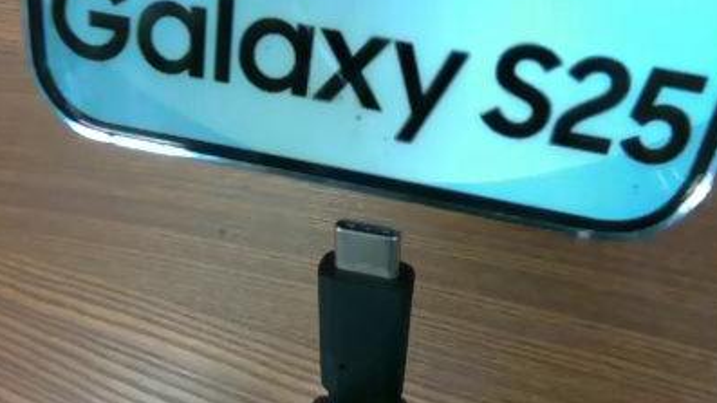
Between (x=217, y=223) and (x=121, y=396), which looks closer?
(x=217, y=223)

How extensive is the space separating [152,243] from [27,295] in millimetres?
99

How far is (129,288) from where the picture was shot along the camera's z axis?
1.039ft

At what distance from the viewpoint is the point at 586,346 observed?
9.24 inches

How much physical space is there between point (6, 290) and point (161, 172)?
0.450 ft

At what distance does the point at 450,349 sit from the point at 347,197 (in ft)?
0.267

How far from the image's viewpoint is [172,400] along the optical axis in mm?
311

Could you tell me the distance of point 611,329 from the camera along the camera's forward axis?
231 millimetres

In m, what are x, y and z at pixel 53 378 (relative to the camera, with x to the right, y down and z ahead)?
(-0.179, 0.104, 0.341)

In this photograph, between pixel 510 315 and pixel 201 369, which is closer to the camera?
pixel 510 315

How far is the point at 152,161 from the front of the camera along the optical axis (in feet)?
1.007

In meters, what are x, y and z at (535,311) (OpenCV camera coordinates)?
(0.073, 0.046, 0.241)

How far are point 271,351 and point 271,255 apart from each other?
47mm

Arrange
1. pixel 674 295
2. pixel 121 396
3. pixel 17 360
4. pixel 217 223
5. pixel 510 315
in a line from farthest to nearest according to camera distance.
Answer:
pixel 17 360
pixel 121 396
pixel 217 223
pixel 510 315
pixel 674 295

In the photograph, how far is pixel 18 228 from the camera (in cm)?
34.5

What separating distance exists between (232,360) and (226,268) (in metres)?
0.047

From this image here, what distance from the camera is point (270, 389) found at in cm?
28.9

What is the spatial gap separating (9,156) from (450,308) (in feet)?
0.889

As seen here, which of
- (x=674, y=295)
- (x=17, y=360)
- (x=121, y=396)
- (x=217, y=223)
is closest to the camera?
(x=674, y=295)

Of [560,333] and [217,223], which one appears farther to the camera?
[217,223]

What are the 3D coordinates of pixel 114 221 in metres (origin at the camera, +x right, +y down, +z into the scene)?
(-0.132, 0.011, 0.318)

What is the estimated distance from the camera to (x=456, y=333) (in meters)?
0.254

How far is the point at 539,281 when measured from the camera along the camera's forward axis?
240 millimetres
